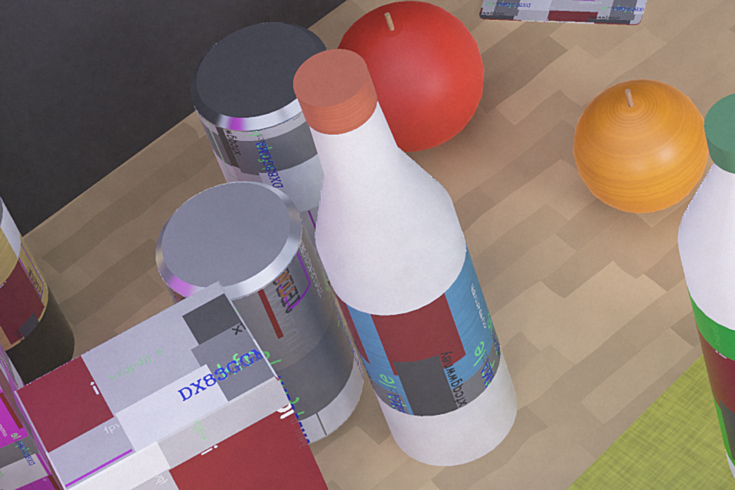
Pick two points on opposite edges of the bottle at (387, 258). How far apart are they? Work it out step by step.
Physical size ≈ 5.9 cm
Edge pixels: (329, 279), (462, 233)
Size in pixels = √((462 − 329)² + (279 − 233)²) = 141 px
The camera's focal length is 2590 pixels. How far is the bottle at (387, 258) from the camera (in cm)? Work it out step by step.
Distance from the camera = focal length × physical size / size in pixels = 2590 × 5.9 / 141 = 108.4 cm
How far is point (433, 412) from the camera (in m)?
1.138
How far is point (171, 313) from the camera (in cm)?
106.1
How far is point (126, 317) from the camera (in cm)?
127.0
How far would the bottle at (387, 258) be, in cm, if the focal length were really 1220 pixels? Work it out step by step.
Distance from the camera = focal length × physical size / size in pixels = 1220 × 5.9 / 141 = 51.0 cm
